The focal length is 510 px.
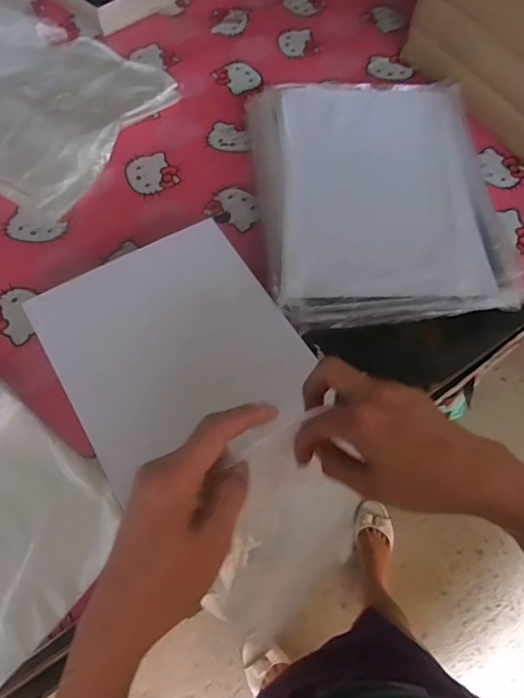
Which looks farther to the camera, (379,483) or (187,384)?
(187,384)

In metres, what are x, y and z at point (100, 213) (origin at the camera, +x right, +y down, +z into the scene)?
(-0.232, -0.195, 0.724)

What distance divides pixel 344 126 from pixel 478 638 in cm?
124.7

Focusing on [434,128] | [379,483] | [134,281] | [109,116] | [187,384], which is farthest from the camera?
[109,116]

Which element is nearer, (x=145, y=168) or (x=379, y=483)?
(x=379, y=483)

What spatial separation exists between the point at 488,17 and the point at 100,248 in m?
0.651

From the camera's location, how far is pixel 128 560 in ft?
0.903

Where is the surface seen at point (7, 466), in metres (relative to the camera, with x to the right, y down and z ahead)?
(-0.267, 0.123, 0.541)

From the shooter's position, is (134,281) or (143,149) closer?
(134,281)

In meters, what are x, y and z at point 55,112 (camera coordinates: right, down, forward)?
(-0.320, -0.367, 0.781)

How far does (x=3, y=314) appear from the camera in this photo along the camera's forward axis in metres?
0.651

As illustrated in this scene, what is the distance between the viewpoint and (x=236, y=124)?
81.3 cm

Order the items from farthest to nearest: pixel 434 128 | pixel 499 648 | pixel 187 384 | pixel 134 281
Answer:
pixel 499 648 → pixel 434 128 → pixel 134 281 → pixel 187 384

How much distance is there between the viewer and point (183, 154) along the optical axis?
78.1 centimetres

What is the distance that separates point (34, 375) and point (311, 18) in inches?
32.85

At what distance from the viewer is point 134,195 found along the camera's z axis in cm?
74.2

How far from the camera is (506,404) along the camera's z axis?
5.258ft

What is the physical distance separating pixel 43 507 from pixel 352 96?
0.693m

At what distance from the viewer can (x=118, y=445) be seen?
1.773 ft

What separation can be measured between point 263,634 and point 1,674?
91.5cm

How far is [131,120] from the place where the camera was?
79.4 cm

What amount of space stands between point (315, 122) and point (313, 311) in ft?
1.056

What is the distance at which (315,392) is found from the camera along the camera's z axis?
15.03 inches
